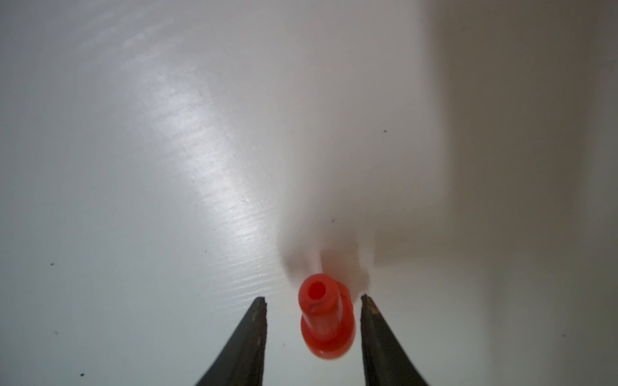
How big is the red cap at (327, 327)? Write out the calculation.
True size ≈ 3.6 cm
Edges: (323, 274), (330, 358)
Size in pixels = sqrt((330 - 323)^2 + (358 - 274)^2) = 84 px
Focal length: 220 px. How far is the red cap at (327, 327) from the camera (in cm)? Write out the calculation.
Depth = focal length * true size / size in pixels = 220 * 3.6 / 84 = 9.4 cm
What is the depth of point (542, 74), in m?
0.082
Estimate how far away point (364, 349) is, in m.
0.090
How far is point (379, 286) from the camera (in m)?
0.123
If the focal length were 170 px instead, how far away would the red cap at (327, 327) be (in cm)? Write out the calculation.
Depth = focal length * true size / size in pixels = 170 * 3.6 / 84 = 7.3 cm
